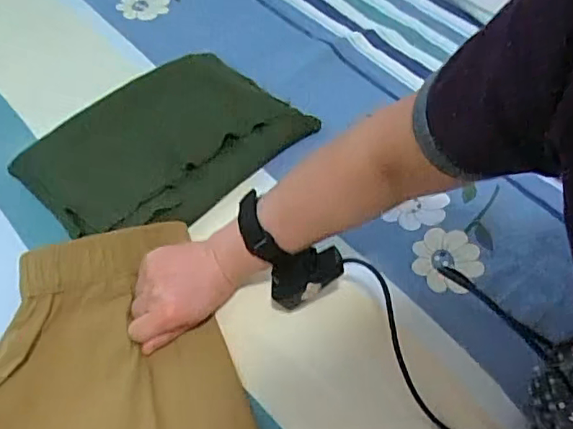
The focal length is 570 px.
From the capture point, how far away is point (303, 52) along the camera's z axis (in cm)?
81.0

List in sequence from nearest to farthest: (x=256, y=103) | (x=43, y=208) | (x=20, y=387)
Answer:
(x=20, y=387) < (x=43, y=208) < (x=256, y=103)

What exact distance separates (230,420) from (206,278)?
0.128 m

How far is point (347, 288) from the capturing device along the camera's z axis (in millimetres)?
560

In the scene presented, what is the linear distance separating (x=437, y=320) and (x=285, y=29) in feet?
1.628

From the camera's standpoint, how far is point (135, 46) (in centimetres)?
82.4

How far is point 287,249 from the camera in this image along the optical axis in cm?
50.2

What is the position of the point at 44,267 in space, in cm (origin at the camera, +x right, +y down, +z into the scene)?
(-21.6, 4.7, 52.2)

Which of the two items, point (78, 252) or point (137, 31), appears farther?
point (137, 31)

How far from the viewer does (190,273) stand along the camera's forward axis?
1.736 feet

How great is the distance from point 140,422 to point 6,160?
0.345 m

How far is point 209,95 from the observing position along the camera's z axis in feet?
2.351

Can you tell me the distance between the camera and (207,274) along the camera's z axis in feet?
1.752

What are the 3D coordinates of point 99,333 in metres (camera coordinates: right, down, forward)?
(-0.168, 0.107, 0.522)

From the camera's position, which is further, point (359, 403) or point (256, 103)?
point (256, 103)

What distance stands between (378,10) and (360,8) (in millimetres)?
27

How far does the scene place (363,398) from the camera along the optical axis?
1.637ft

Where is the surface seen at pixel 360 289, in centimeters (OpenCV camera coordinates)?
(7.2, 7.4, 55.8)

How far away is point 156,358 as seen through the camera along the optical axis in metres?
0.528

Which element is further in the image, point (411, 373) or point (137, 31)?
point (137, 31)

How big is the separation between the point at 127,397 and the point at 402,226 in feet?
1.036

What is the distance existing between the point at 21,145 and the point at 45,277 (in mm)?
218

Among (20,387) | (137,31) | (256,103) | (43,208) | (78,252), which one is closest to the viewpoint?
(20,387)
